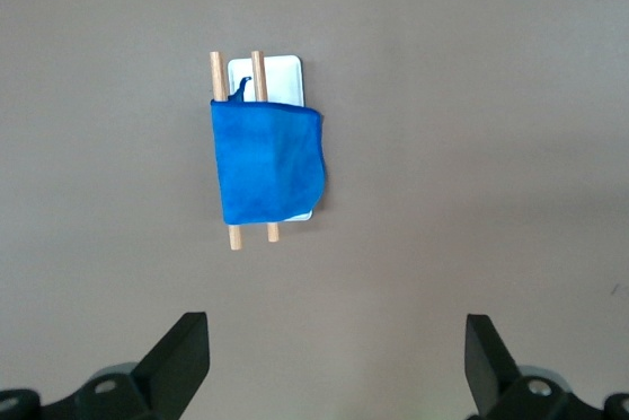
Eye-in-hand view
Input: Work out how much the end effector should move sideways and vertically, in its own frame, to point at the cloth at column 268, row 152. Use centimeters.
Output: left by 10.9; up by 5.6
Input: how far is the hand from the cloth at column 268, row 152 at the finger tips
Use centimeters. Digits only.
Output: 40.5
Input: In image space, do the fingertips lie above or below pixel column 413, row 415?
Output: above
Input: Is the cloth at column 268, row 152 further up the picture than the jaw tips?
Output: yes
